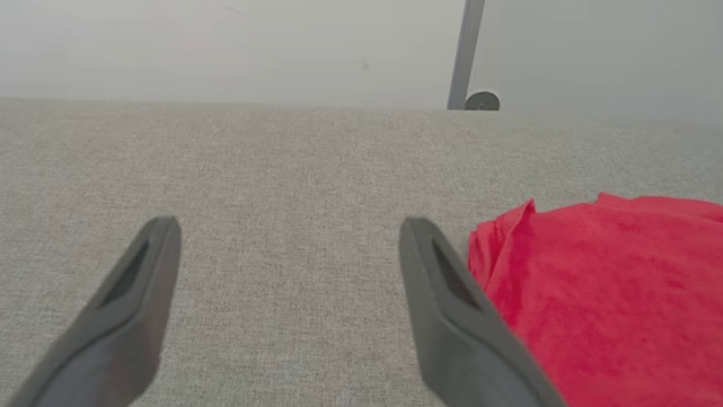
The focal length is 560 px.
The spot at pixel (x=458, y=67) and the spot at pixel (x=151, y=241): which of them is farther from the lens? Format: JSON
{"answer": "spot at pixel (x=458, y=67)"}
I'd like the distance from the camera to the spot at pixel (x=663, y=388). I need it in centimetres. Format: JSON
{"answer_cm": 22.5}
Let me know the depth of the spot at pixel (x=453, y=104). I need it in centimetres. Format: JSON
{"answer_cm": 68.9}
